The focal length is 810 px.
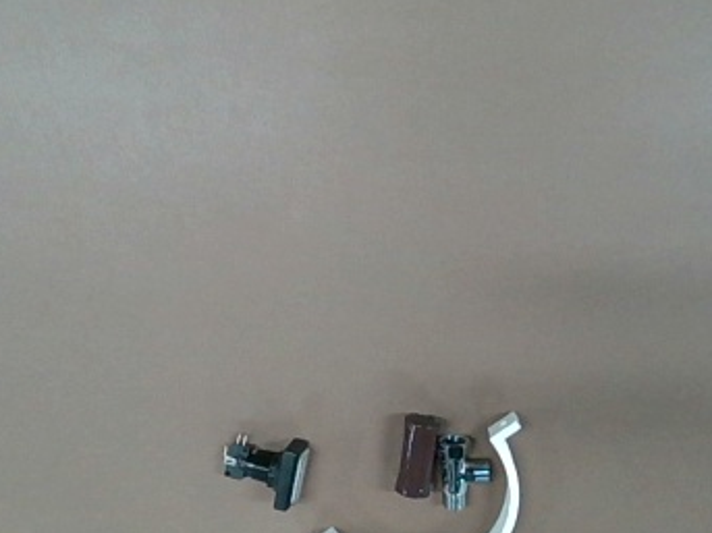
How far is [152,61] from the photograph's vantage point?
1.999ft

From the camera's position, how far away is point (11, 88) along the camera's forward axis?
614mm

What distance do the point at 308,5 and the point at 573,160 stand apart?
0.23m

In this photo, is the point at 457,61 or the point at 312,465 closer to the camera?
the point at 457,61

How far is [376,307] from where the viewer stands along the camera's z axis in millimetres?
627

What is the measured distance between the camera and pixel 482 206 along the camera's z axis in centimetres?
61.5

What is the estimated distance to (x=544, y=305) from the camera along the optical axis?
24.50 inches

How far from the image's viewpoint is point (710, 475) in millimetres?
634

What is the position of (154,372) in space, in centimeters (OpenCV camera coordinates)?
(-16.0, 8.5, 63.7)

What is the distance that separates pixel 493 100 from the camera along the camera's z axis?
60.5 cm

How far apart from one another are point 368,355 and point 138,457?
20.6cm

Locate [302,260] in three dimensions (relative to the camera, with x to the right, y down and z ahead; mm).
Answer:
(-42, -4, 624)

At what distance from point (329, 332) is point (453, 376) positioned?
10.4cm

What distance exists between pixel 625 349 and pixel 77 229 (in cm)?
43.6

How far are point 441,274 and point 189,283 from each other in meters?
0.20

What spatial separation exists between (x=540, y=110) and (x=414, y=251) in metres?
0.14

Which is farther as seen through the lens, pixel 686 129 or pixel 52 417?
pixel 52 417

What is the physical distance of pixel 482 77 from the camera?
0.60 meters

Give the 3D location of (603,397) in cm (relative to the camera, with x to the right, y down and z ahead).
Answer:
(19.5, 10.4, 62.9)

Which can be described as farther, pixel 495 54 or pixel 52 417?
pixel 52 417

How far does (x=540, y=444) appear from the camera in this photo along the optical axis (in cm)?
63.5
